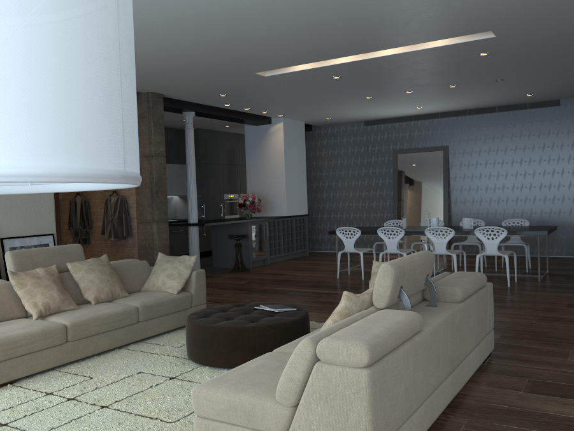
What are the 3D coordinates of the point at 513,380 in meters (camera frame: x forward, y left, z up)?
(3.95, -1.57, -1.15)

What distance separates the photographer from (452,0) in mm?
4964

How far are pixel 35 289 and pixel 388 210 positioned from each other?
29.6 feet

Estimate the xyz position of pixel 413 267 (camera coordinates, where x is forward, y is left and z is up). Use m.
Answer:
(3.38, -0.75, -0.31)

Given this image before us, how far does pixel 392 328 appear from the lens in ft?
8.87

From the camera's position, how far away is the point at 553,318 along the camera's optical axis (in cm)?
581

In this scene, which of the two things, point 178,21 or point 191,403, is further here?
point 178,21

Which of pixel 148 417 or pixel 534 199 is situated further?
pixel 534 199

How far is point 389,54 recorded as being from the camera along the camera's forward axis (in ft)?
22.4

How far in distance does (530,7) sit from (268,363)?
4.17 m

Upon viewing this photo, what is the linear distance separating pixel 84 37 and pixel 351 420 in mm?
2118

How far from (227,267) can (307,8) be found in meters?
6.81

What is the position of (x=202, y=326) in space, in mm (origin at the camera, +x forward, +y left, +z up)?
(4422, 660, -872)

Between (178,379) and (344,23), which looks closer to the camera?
(178,379)

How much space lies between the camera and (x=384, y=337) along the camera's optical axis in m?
2.57

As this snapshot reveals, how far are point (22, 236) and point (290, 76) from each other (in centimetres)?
403

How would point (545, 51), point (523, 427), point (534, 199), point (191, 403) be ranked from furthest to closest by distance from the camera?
point (534, 199) > point (545, 51) > point (191, 403) > point (523, 427)

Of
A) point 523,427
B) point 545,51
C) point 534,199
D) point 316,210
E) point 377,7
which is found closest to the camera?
point 523,427

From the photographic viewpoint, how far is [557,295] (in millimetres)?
7030

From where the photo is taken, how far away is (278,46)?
622 cm

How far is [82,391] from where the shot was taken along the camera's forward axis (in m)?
3.96

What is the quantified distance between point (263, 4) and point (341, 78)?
3343 millimetres

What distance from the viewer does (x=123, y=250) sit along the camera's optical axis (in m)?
9.09
